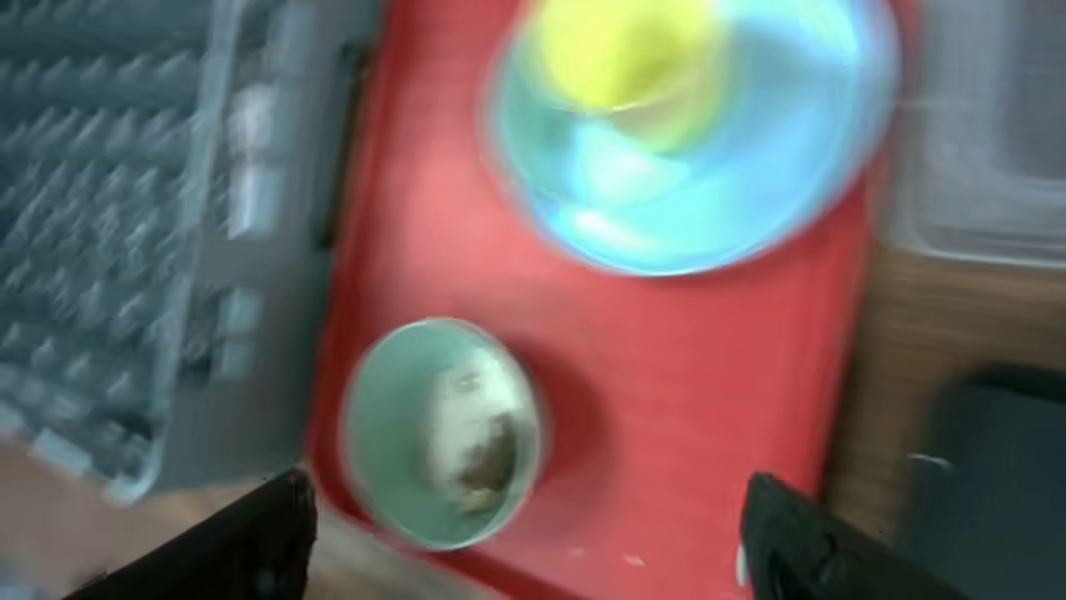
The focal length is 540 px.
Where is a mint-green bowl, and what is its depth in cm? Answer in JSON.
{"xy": [408, 507], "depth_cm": 31.4}
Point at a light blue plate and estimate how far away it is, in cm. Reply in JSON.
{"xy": [650, 214], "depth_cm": 28.8}
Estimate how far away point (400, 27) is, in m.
0.376
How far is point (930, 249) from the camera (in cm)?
23.4
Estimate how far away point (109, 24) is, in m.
0.412
